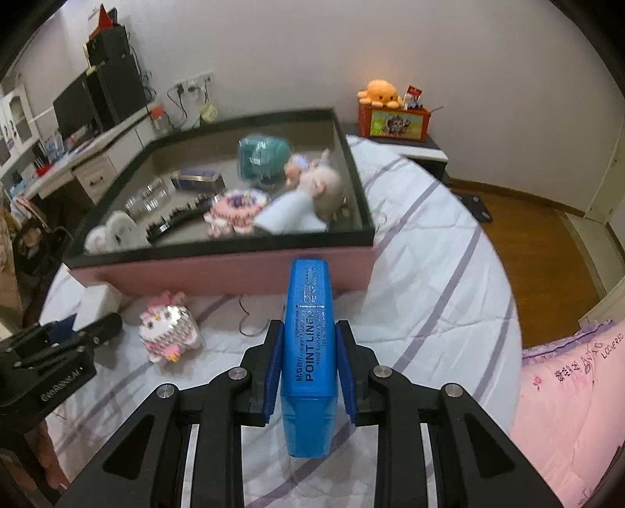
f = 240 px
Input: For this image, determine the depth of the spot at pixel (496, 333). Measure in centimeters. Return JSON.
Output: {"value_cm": 13.2}
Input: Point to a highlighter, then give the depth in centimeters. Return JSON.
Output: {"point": [309, 352], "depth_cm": 9.7}
